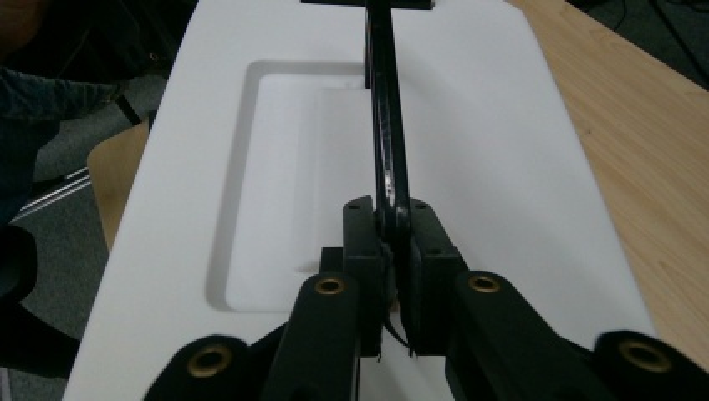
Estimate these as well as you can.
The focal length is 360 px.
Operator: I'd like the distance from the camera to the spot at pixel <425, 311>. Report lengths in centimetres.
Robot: about 7.4 cm
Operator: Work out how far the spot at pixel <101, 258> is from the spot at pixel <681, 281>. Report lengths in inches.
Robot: about 51.5 in
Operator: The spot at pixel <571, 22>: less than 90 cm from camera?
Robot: yes
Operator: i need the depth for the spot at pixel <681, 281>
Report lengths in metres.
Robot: about 0.288 m
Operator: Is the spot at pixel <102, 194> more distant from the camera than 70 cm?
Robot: no
